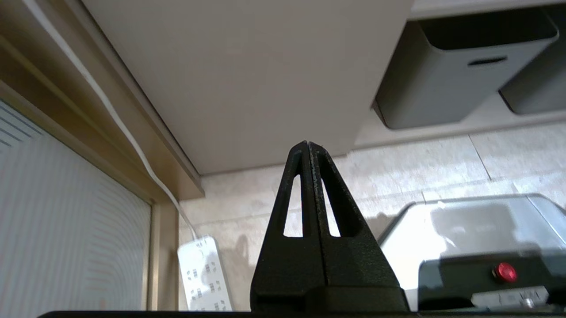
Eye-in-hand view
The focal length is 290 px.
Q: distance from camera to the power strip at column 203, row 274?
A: 687 mm or so.
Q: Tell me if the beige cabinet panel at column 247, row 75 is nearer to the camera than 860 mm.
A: Yes.
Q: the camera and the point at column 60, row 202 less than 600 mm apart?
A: Yes.
